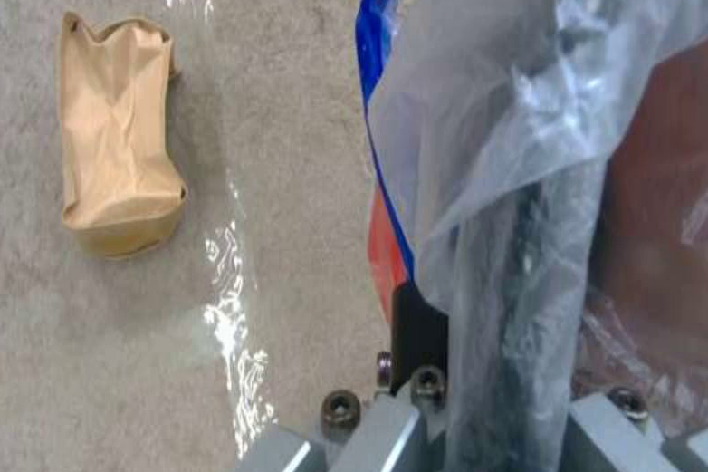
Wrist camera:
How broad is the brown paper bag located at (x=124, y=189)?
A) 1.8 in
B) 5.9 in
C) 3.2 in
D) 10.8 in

C

